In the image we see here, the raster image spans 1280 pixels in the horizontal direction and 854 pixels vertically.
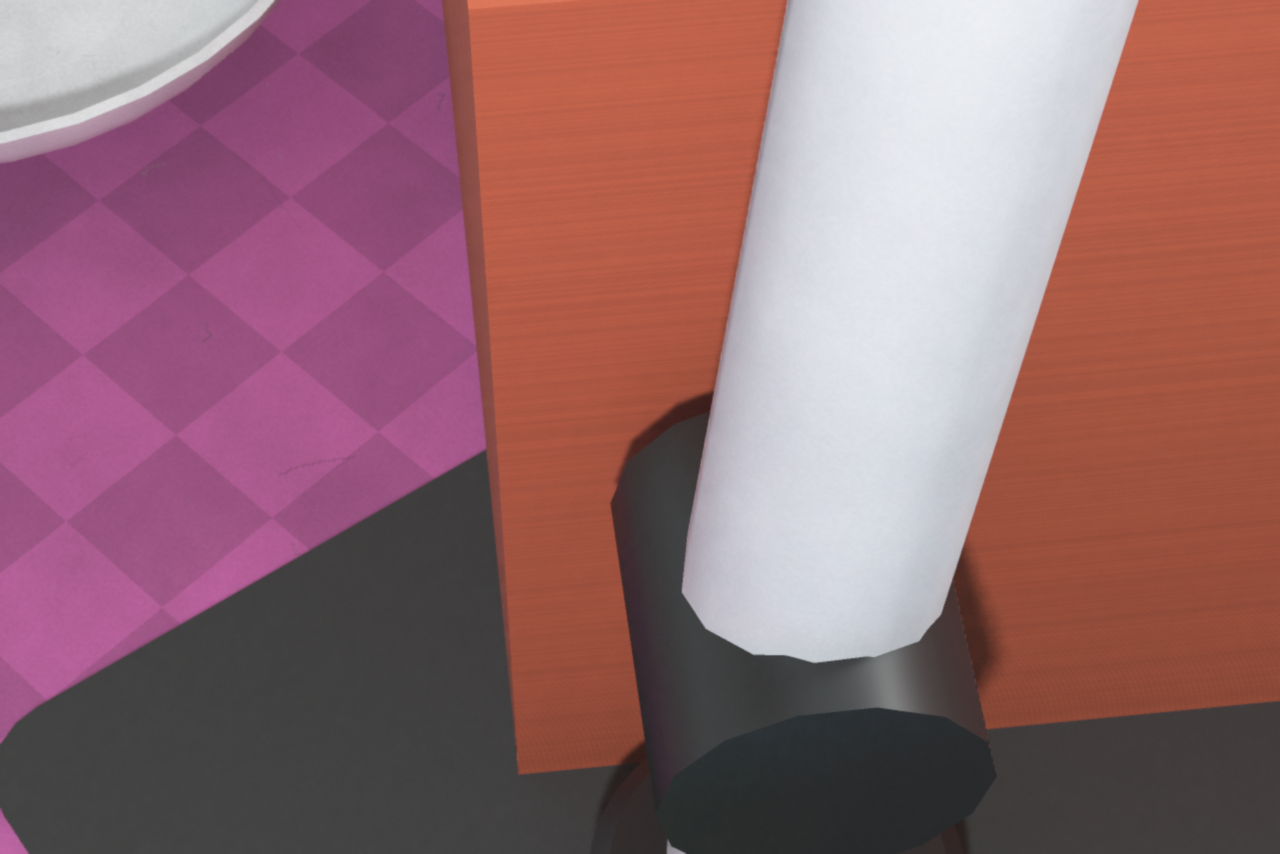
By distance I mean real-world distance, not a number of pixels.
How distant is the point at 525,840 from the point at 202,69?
182mm

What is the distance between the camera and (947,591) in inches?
18.25

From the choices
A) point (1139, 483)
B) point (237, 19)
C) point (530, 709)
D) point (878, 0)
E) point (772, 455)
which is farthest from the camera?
point (237, 19)

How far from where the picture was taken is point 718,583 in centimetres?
45.2

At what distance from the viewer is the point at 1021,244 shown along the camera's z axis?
0.380 m

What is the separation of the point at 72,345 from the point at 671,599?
0.774 ft

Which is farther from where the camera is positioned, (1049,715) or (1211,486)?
(1049,715)

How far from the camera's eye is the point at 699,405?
508 millimetres

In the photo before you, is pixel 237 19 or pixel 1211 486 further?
pixel 237 19

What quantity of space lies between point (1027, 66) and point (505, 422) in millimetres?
174

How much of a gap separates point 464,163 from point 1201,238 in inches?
6.47

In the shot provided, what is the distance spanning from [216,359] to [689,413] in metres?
0.184

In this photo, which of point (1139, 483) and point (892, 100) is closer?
point (892, 100)

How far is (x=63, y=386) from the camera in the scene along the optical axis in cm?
65.9

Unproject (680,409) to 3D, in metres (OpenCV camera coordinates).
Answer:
(0.007, -0.003, 0.508)

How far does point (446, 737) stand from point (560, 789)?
0.025 meters

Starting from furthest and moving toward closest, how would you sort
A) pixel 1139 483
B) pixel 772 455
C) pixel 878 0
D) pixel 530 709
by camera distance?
pixel 530 709 → pixel 1139 483 → pixel 772 455 → pixel 878 0

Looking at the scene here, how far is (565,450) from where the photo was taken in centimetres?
51.4

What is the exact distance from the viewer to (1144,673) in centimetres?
59.9

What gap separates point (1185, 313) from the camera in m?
0.501

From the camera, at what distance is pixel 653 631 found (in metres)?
0.473

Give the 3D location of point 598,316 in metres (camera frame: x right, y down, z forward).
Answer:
(-0.007, -0.017, 0.484)

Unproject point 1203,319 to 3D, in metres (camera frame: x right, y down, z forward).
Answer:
(0.092, -0.018, 0.503)
